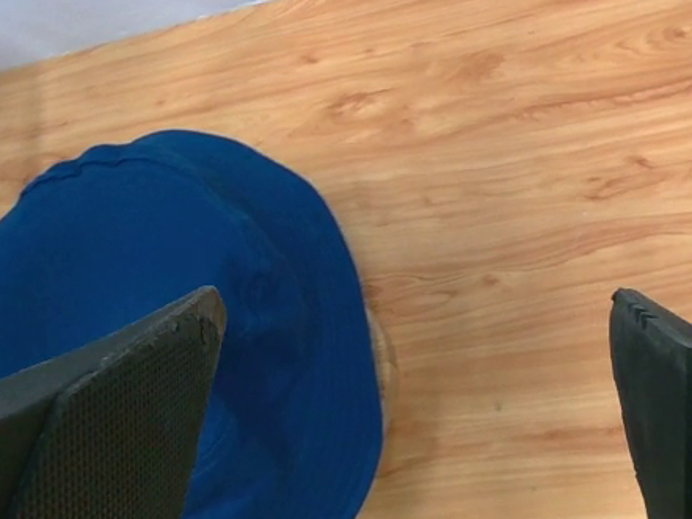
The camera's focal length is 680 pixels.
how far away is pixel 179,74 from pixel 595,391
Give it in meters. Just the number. 0.479
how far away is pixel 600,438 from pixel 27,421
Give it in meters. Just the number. 0.383
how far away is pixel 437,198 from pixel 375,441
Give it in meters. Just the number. 0.201
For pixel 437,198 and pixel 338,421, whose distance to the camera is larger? pixel 437,198
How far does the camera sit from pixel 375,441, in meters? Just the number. 0.388
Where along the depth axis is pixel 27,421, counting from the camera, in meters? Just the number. 0.087
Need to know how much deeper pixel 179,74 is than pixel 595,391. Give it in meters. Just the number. 0.247
